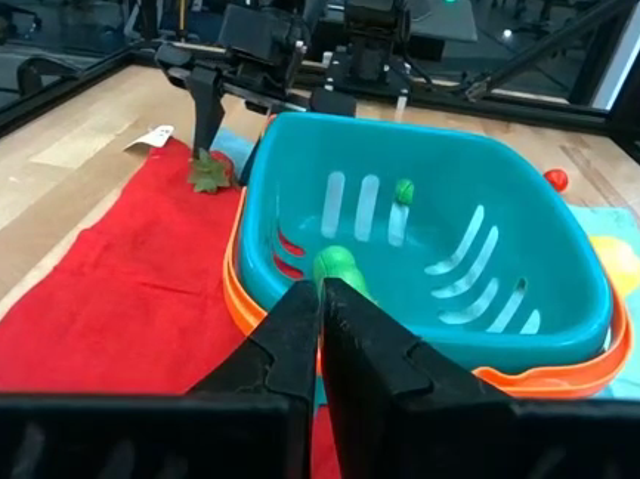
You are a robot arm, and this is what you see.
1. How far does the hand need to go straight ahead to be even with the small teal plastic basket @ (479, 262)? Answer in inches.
7.5 inches.
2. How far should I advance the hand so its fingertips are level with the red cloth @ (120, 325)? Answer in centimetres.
13.8 centimetres.
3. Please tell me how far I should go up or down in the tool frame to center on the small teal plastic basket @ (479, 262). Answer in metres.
0.080 metres down.
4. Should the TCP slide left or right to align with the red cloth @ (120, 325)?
Left.
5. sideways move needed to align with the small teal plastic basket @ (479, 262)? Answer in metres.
0.125 metres right.
